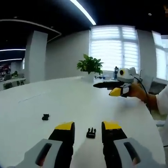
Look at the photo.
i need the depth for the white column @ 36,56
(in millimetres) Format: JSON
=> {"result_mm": 2172}
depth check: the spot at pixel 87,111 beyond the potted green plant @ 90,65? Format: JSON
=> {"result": false}
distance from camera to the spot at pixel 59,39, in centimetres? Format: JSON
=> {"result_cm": 291.3}
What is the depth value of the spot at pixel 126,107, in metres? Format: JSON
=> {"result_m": 0.269}
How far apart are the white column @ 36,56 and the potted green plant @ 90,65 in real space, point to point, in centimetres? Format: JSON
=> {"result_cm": 231.7}
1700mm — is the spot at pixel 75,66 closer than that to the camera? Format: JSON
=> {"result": false}
